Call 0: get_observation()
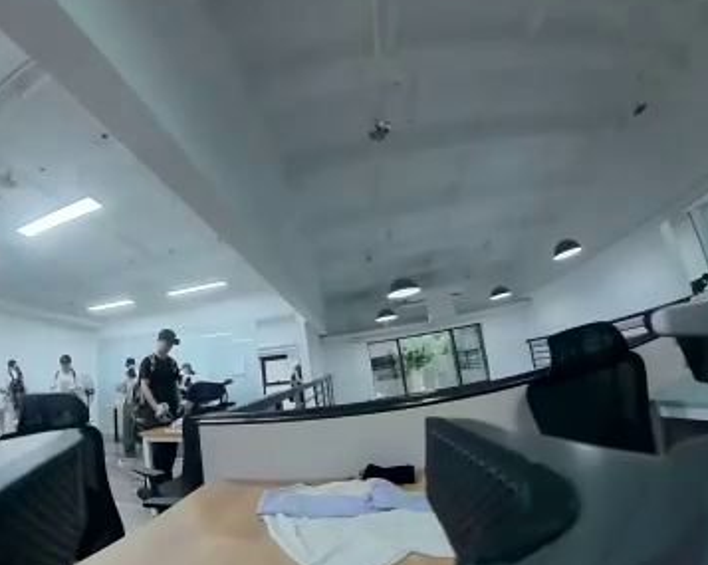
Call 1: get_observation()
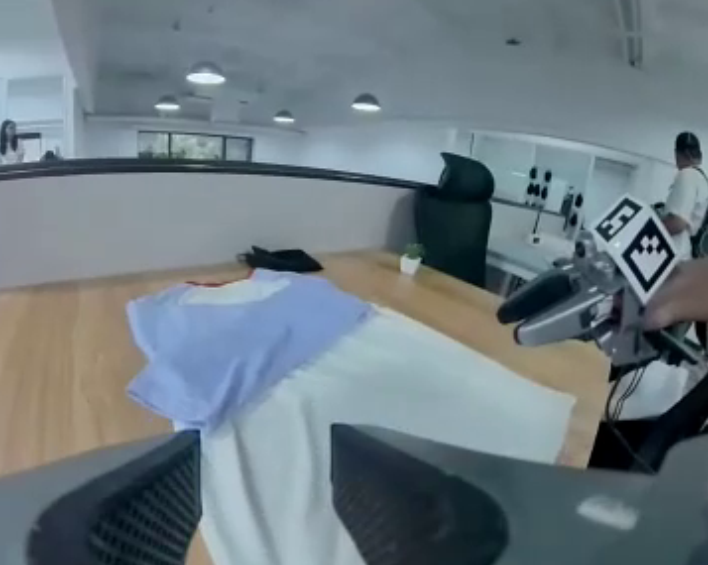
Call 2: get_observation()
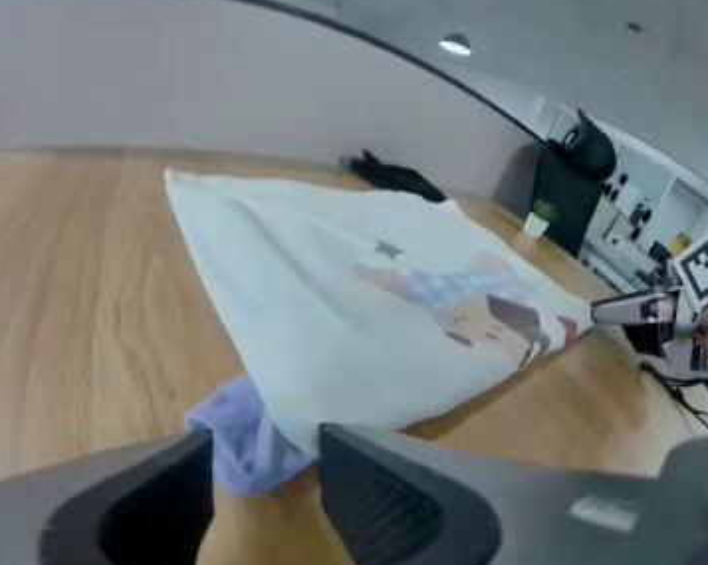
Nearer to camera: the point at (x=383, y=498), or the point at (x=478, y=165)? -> The point at (x=383, y=498)
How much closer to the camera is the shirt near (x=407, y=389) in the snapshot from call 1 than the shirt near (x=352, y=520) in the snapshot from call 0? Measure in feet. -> 0.9 feet
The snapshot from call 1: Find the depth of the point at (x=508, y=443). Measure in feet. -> 1.2 feet
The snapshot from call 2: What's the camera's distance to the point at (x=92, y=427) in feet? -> 0.3 feet
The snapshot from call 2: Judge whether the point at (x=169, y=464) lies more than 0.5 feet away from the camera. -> Nope
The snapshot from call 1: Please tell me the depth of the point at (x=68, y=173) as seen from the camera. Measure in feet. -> 1.3 feet
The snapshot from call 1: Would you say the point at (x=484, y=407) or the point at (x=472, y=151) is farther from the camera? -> The point at (x=472, y=151)
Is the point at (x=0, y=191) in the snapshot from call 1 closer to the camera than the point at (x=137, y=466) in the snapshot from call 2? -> Nope
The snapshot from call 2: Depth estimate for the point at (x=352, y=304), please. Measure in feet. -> 0.7 feet
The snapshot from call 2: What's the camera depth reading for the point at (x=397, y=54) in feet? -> 1.6 feet
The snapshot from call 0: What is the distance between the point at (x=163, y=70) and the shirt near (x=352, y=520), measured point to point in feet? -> 5.8 feet
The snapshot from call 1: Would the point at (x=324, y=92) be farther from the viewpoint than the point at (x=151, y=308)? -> Yep
